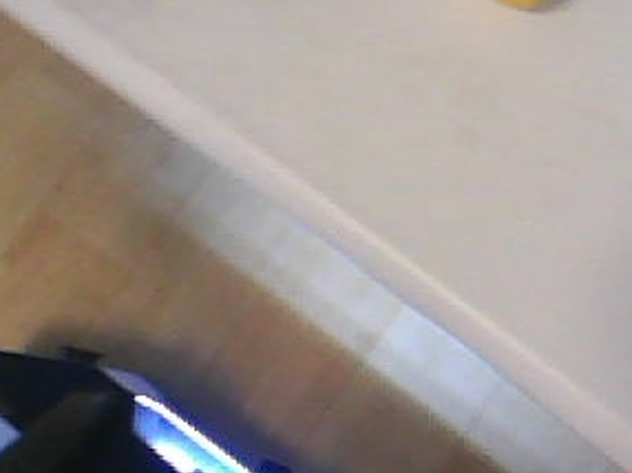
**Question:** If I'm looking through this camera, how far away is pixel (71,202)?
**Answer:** From where the picture was taken, pixel (71,202) is about 44.2 inches away.

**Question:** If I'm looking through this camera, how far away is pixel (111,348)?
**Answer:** From where the picture was taken, pixel (111,348) is about 43.1 inches away.

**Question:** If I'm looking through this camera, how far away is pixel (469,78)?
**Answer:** From where the picture was taken, pixel (469,78) is about 12.7 inches away.

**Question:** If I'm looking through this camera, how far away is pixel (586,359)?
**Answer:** From where the picture was taken, pixel (586,359) is about 11.8 inches away.

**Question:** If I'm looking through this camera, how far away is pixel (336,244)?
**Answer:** From where the picture was taken, pixel (336,244) is about 12.8 inches away.

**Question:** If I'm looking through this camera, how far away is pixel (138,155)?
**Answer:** From where the picture was taken, pixel (138,155) is about 44.0 inches away.

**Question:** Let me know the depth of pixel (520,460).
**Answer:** From where the picture was taken, pixel (520,460) is about 39.7 inches away.

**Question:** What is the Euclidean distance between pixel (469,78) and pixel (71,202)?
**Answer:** Between pixel (469,78) and pixel (71,202), the distance is 33.5 inches.

